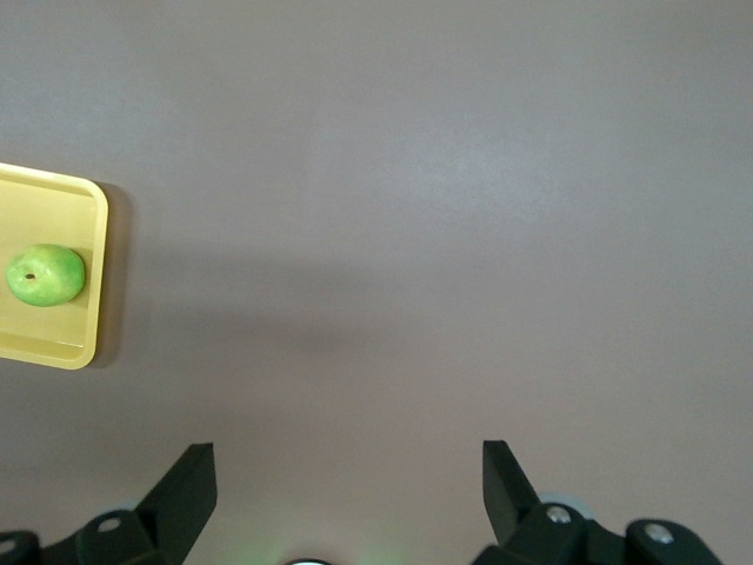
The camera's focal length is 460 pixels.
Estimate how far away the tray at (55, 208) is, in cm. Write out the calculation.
Physical size ≈ 26.3 cm
Edges: (54, 173), (54, 366)
Size in the image = 366 - 173 = 193 px
Depth = focal length * physical size / size in the image = 460 * 26.3 / 193 = 62.7 cm
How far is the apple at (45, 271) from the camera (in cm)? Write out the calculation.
Physical size ≈ 8.0 cm
Edges: (45, 244), (45, 306)
Size in the image = 306 - 244 = 62 px
Depth = focal length * physical size / size in the image = 460 * 8.0 / 62 = 59.4 cm
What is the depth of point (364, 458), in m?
0.666
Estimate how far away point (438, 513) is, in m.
0.677
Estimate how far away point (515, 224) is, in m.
0.606
